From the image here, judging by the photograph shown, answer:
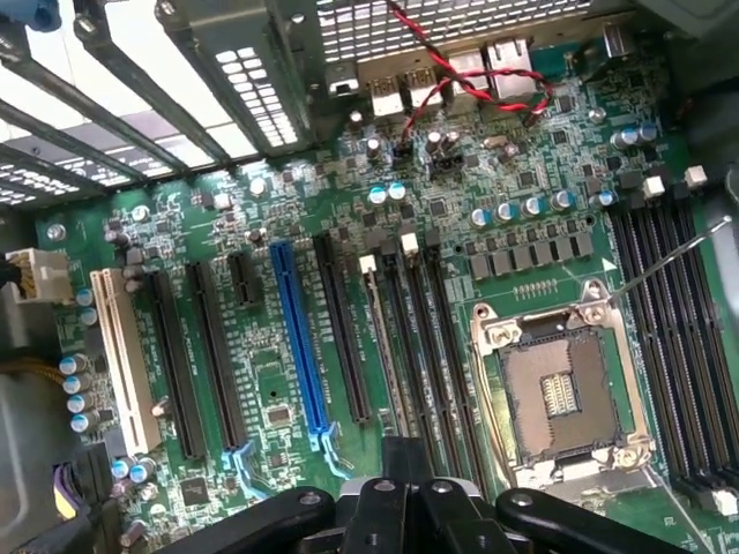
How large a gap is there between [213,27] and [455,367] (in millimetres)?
166

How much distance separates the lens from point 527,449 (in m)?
0.218

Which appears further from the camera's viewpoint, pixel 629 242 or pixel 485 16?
pixel 629 242

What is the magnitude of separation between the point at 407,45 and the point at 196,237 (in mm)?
129

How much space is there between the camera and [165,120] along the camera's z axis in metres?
0.164

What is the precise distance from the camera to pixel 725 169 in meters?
0.207

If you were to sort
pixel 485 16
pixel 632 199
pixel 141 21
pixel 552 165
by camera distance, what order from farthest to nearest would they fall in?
1. pixel 552 165
2. pixel 632 199
3. pixel 485 16
4. pixel 141 21

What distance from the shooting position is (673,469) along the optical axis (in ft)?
0.708

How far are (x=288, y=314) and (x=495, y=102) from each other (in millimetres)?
134

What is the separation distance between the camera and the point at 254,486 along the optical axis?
0.218 m

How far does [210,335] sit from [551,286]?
0.164 metres

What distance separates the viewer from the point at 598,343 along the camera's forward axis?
0.716 ft

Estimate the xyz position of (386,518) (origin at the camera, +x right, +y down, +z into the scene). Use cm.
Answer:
(0.3, 4.4, 8.5)

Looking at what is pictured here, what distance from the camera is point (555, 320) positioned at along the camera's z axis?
0.220 meters

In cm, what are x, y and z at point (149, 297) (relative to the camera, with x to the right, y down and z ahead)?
(-10.2, 0.7, 21.0)

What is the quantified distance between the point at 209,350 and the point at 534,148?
7.23 inches

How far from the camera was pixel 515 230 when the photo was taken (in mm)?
222

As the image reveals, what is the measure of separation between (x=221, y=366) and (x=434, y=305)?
0.345 ft

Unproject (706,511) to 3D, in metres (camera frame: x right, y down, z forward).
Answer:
(0.165, 0.112, 0.219)

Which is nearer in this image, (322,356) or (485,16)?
(485,16)

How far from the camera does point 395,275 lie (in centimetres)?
21.5

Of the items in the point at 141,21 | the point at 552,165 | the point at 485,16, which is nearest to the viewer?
the point at 141,21

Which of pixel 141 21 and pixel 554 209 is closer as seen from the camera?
pixel 141 21
